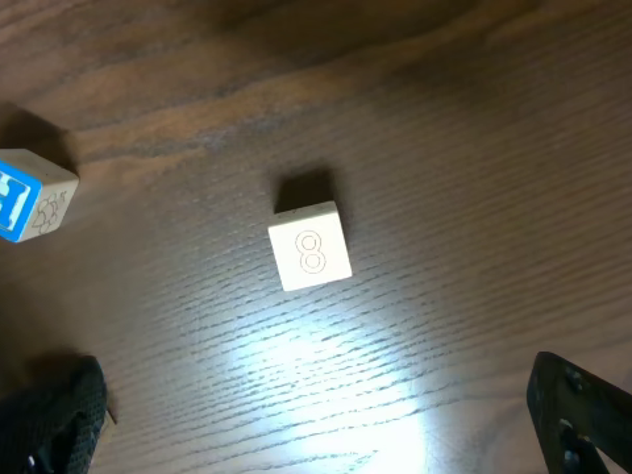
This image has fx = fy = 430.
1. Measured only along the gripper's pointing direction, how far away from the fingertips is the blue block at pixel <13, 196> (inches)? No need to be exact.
4
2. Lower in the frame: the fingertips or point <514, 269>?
the fingertips
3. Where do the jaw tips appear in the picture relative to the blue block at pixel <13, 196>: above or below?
below
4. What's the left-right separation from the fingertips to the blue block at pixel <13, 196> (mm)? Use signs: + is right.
-123
